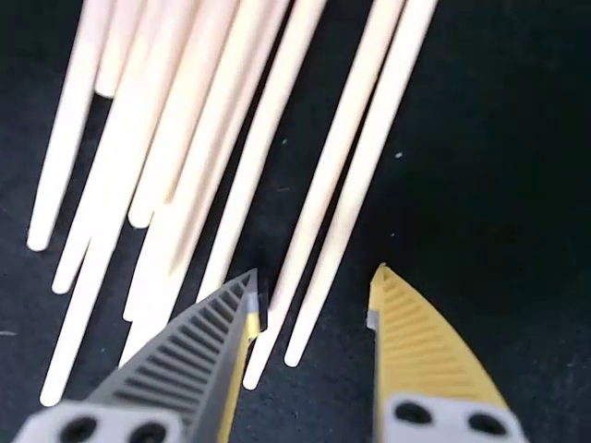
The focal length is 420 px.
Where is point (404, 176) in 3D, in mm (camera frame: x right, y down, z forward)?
(30, -10, 107)

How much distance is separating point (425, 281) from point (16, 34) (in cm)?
11.9

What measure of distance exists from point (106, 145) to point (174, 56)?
2.7 centimetres

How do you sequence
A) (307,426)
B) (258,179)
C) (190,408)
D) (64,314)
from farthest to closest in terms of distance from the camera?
1. (307,426)
2. (64,314)
3. (258,179)
4. (190,408)

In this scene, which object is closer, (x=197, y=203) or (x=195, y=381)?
(x=195, y=381)

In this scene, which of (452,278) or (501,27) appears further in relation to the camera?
(452,278)

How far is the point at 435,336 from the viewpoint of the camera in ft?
0.30

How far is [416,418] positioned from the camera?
0.07 meters

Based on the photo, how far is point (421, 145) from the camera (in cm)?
10.3

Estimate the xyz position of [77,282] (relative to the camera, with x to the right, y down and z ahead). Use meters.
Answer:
(-0.059, 0.019, 0.119)

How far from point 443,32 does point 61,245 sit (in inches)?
4.33

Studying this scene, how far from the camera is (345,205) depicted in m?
0.11

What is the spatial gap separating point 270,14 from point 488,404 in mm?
85

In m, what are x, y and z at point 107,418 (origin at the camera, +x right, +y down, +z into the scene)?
(-0.029, 0.034, 0.070)

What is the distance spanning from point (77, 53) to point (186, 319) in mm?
65

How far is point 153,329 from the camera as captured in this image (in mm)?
125

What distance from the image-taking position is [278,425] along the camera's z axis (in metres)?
0.15

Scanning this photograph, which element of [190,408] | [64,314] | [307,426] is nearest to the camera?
[190,408]

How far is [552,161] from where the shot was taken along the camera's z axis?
10.5 centimetres

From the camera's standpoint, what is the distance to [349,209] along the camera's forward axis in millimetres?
109

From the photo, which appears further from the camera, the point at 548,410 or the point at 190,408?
the point at 548,410

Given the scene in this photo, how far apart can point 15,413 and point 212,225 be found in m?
0.10

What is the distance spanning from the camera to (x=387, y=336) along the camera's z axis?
94 mm
